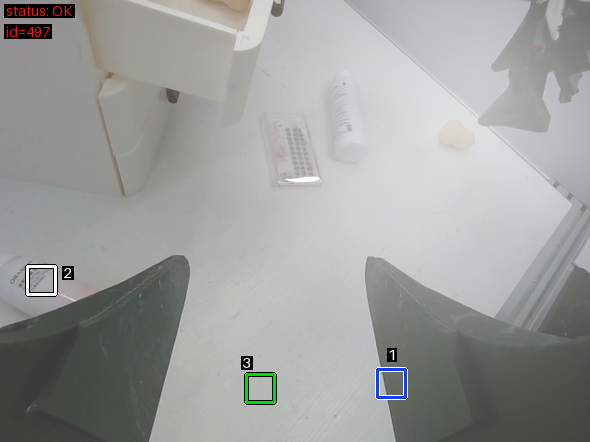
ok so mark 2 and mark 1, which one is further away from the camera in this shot Mark 2.
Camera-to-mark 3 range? 13.9 in.
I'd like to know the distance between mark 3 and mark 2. 8.6 in.
